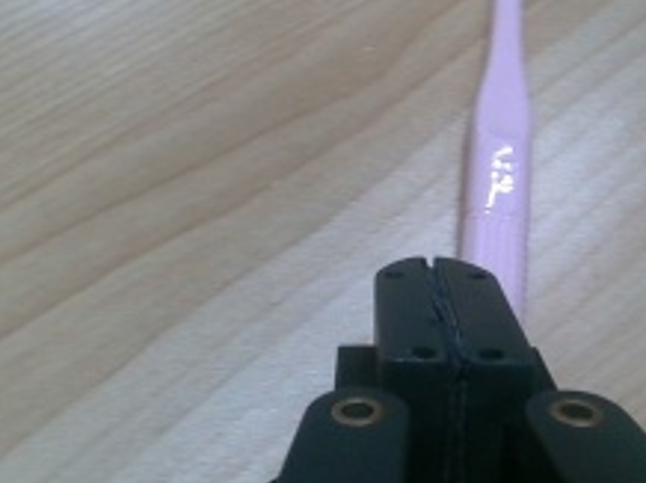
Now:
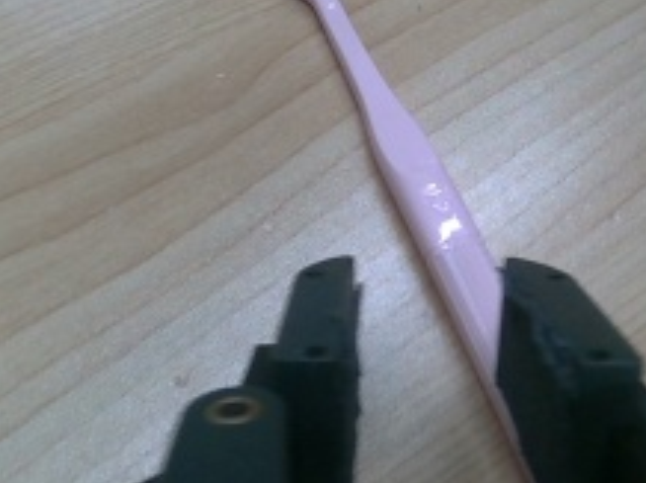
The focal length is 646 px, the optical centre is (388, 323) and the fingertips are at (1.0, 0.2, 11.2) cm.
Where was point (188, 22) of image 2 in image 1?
[329, 0]
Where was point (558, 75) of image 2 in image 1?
out of view
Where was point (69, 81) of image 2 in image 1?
[225, 62]
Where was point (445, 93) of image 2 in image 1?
[594, 53]
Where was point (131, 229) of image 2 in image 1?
[298, 201]
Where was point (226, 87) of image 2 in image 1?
[375, 60]
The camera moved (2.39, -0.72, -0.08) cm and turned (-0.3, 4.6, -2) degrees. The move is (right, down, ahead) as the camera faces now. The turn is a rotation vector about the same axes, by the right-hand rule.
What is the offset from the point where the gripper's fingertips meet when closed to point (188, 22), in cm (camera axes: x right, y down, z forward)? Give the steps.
Same point in image 1: (329, 0)
Lens distortion: small
Corrected for the turn = (329, 0) rotated by (0.3, -4.6, 2) degrees = (288, -10)
Shift in x = 288 - 188 = 100 px
Pixels from centre = 288 - 388 = -100 px
Depth = (focal length × move right - pixels from centre × move ahead) / shift = (646 × 2.39 - (-100) × (-0.08)) / 100 = (1543.94 - 8) / 100 = 1535.94 / 100 = 15.4 cm
Right of the camera = (x - centre x) × depth / focal length = (188 - 388) × 15.4 / 646 = -4.8 cm
Down from the camera = (y - centre y) × depth / focal length = (22 - 323) × 15.4 / 646 = -7.2 cm
From the fingertips = (right, down, depth) - fingertips = (-4.8, -7.2, 15.4) - (1.0, 0.2, 11.2) = (-5.8, -7.4, 4.2) cm
Would the fingertips close on that exact spot? no
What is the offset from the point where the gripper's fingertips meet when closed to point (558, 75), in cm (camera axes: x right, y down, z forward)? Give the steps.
Same point in image 1: out of view, so can't triangulate
Depth ≈ 15.7 cm
Right of the camera = (x - centre x) × depth / focal length = (558 - 388) × 15.7 / 646 = 4.1 cm
Down from the camera = (y - centre y) × depth / focal length = (75 - 323) × 15.7 / 646 = -6.0 cm
From the fingertips = (right, down, depth) - fingertips = (4.1, -6.0, 15.7) - (1.0, 0.2, 11.2) = (3.1, -6.2, 4.5) cm
Would the fingertips close on that exact spot? no
